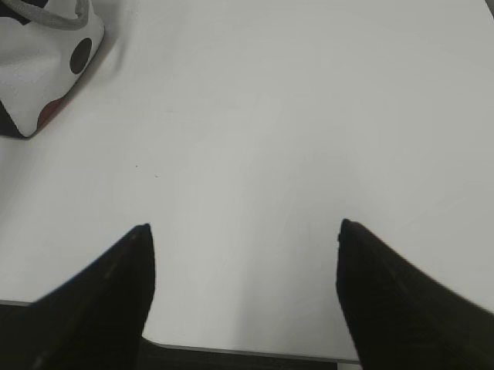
Aligning the claw with the bag near (50, 38) in the tool frame takes 206 millimeters left and 33 millimeters up.
In the wrist camera image, pointing straight at the grey strap requires the gripper to move up.
The approach depth from the fingertips to the grey strap is about 312 millimeters.
Relative to the jaws, the side-to-side position of the grey strap is 202 millimeters left.
Looking down the gripper's axis, the fingertips are behind the bag near (50, 38) by 347 millimeters.
